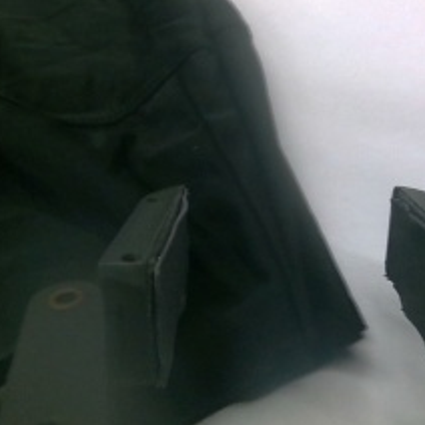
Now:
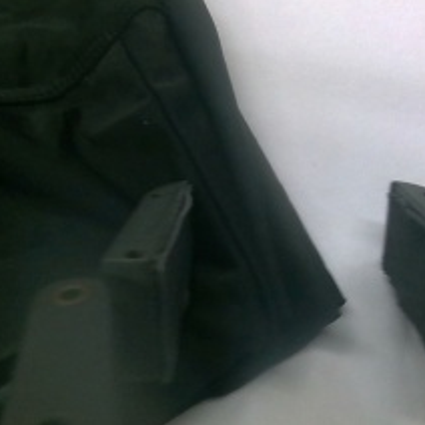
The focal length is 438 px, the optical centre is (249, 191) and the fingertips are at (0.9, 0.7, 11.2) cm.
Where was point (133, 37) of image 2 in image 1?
[188, 72]
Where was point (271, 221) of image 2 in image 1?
[304, 249]
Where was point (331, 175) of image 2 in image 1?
[363, 209]
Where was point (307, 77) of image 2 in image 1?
[345, 113]
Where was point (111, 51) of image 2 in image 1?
[167, 84]
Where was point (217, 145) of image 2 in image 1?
[257, 173]
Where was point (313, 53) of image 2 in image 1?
[351, 90]
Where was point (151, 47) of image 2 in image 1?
[203, 82]
